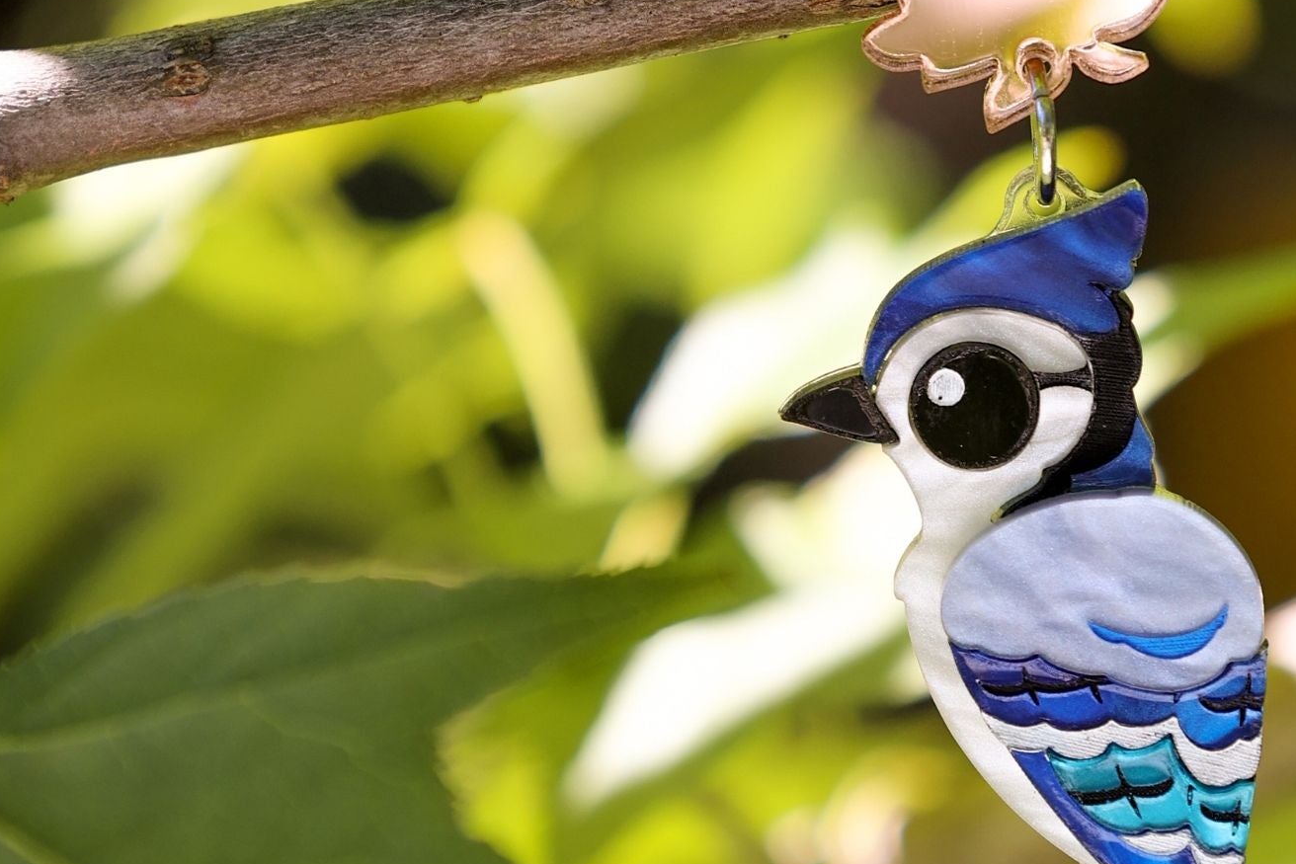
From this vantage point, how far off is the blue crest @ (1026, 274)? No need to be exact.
14 cm.
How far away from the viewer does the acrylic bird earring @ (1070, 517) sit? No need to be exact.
14 cm.
